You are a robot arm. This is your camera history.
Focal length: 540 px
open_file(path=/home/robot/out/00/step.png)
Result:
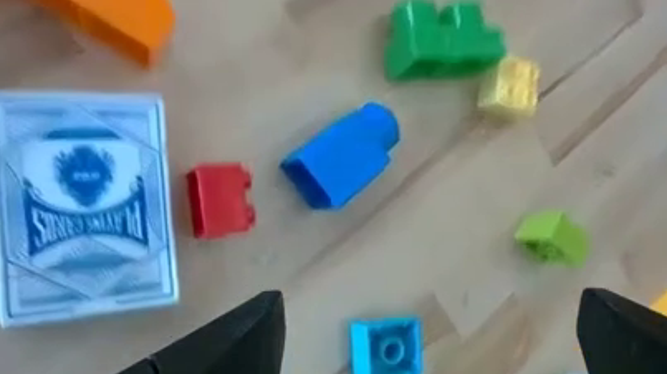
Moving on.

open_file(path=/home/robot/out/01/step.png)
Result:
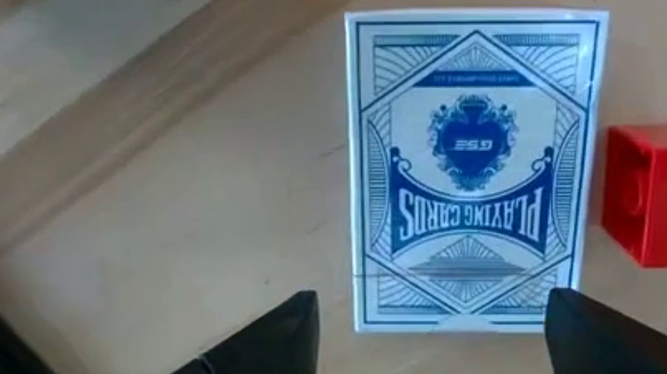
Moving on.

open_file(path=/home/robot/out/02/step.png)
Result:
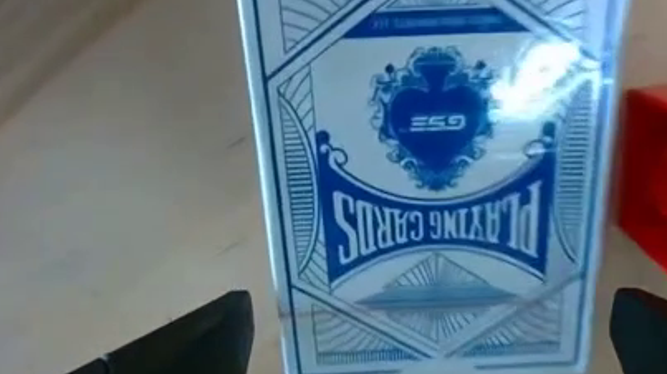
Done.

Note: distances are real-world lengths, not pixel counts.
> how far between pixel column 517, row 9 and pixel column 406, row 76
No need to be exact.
2 cm
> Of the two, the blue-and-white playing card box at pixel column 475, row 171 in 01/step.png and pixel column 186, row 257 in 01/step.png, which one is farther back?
pixel column 186, row 257 in 01/step.png
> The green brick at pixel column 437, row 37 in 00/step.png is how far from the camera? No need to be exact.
29 cm
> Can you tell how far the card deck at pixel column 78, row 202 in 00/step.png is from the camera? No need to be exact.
23 cm
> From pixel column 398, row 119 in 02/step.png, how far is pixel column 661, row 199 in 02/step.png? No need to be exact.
5 cm
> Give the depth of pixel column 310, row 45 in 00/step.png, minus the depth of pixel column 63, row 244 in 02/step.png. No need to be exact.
16 cm
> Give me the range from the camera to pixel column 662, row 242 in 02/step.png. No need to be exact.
10 cm
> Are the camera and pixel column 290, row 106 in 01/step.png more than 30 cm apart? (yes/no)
no
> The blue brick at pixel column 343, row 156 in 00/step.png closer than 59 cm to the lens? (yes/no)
yes
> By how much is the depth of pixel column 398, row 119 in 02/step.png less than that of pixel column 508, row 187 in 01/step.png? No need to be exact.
5 cm
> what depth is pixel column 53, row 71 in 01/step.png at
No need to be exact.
17 cm
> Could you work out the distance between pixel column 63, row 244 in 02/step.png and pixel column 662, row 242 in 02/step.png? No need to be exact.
13 cm
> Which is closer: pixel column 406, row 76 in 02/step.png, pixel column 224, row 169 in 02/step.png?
pixel column 406, row 76 in 02/step.png
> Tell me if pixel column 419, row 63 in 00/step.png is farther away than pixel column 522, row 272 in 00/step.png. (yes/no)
no
